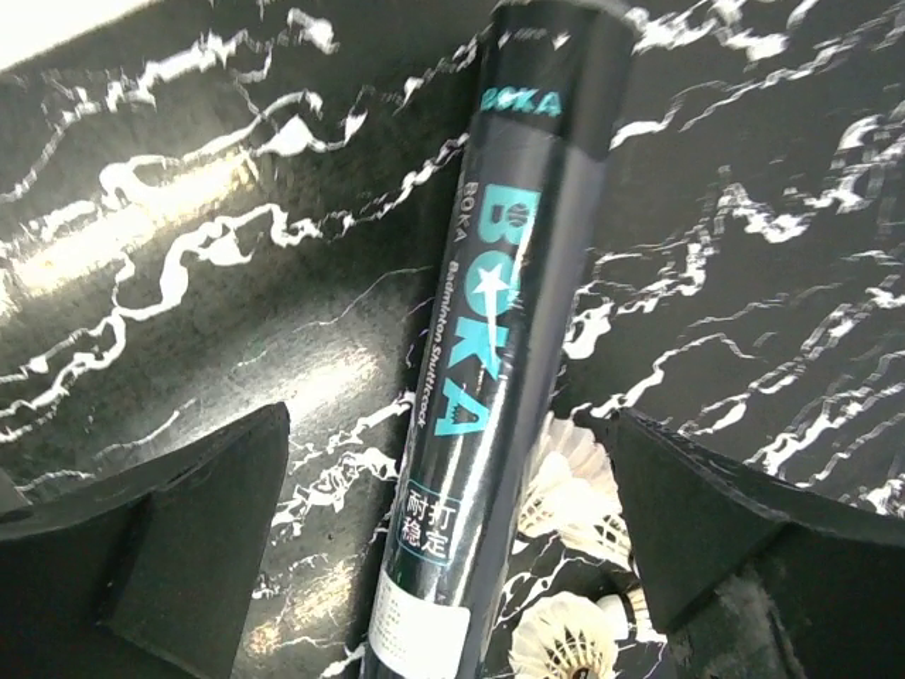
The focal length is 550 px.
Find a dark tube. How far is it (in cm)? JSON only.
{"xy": [555, 70], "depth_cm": 22.2}
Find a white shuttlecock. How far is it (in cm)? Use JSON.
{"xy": [563, 635], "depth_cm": 35.0}
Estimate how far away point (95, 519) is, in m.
0.070
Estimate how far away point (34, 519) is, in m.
0.071
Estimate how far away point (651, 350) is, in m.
0.338
